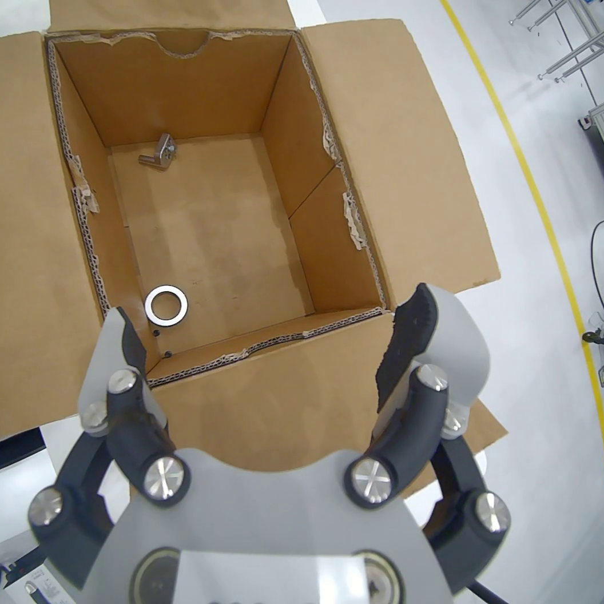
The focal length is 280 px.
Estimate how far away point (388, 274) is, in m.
0.251
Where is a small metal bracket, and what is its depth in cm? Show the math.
Location: (159, 154)
Endpoints: (148, 166), (174, 143)
Apparent span = √((174 − 148)² + (166 − 143)²) = 35 px
True span ≈ 4.5 cm
Distance from the camera = focal length × true span / apparent span = 280 × 4.5 / 35 = 36.0 cm
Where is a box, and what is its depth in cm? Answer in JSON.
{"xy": [408, 189], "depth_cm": 25.8}
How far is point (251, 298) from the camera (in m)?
0.374
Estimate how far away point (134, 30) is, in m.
0.225
